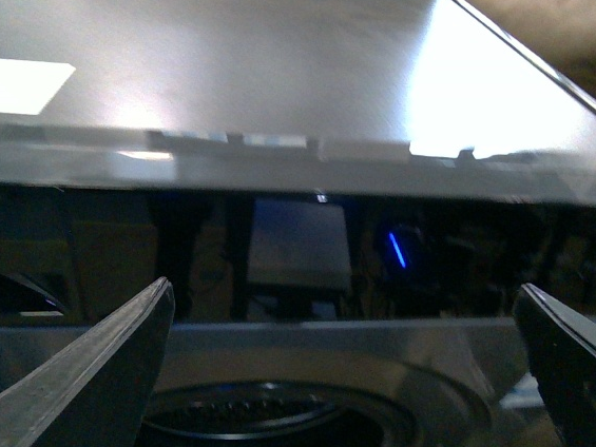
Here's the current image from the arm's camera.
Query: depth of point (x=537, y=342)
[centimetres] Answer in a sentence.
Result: The distance from the camera to point (x=537, y=342) is 9cm.
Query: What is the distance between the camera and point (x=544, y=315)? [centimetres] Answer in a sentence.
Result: From the viewpoint of this photo, point (x=544, y=315) is 9cm away.
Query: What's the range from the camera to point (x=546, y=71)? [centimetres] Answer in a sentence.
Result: The distance between the lens and point (x=546, y=71) is 39cm.
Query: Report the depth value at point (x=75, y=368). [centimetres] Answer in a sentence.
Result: Relative to the camera, point (x=75, y=368) sits at a depth of 7cm.
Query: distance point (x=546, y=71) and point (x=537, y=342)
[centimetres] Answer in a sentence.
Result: The real-world distance between point (x=546, y=71) and point (x=537, y=342) is approximately 39cm.
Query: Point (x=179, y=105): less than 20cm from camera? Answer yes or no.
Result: No
